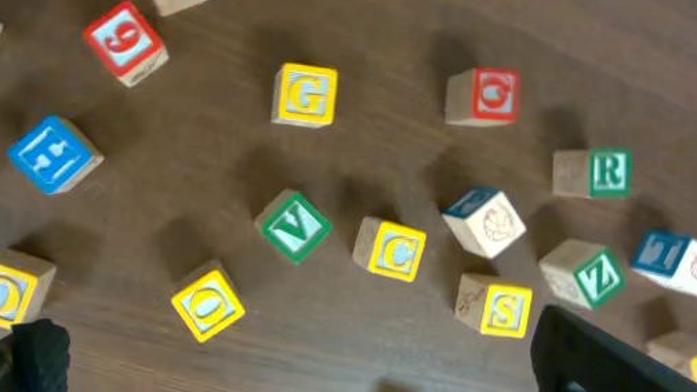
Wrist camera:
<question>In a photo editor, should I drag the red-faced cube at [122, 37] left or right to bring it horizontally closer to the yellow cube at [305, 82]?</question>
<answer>Right</answer>
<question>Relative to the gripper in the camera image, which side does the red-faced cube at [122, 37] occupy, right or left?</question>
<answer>Left</answer>
